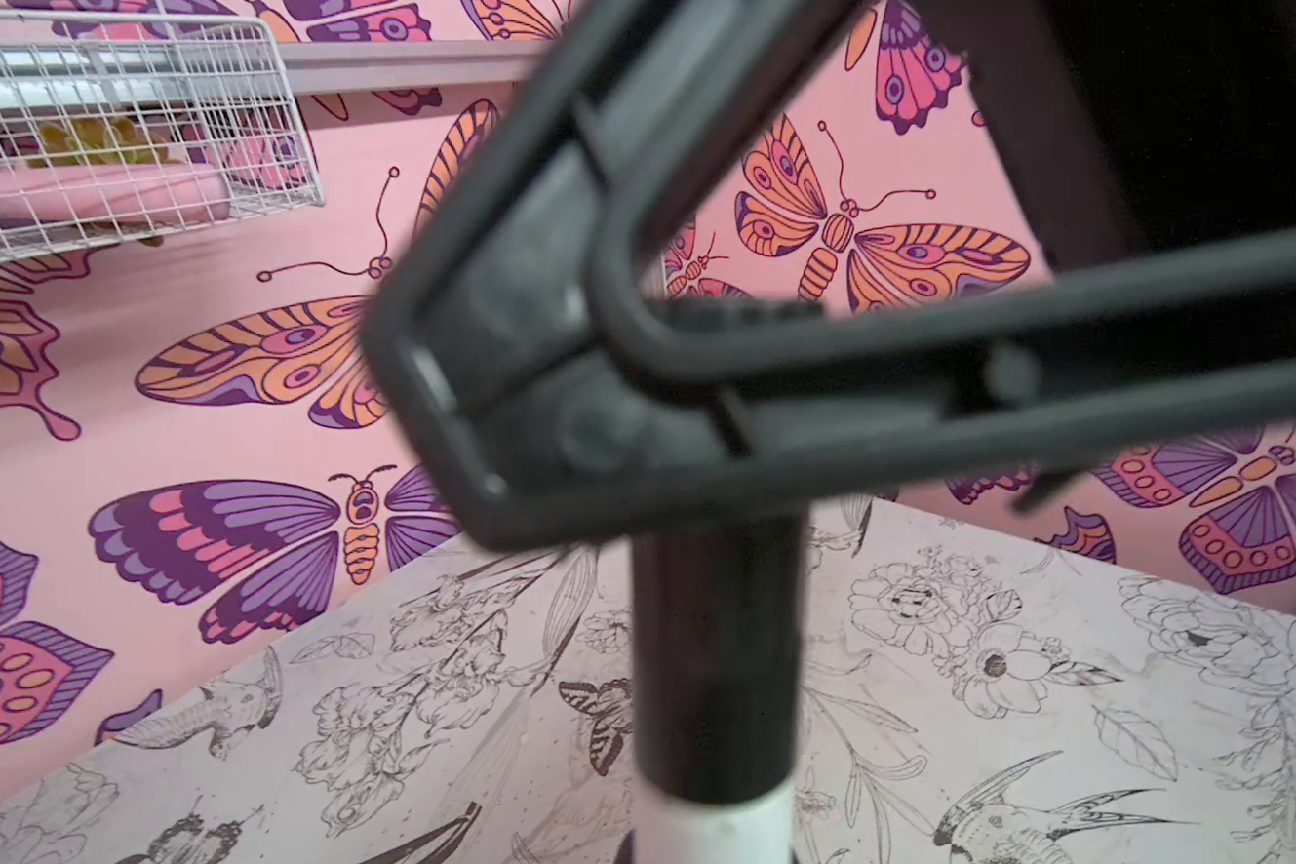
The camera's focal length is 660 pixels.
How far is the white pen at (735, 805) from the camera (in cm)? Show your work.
True size ≈ 1.3 cm
Opposite edges: (633, 805), (792, 805)
Size in pixels = 792 − 633 = 159 px
Distance from the camera = focal length × true size / size in pixels = 660 × 1.3 / 159 = 5.4 cm
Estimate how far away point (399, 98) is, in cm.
56.1
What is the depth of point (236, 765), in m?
0.451
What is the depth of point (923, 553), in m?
0.596
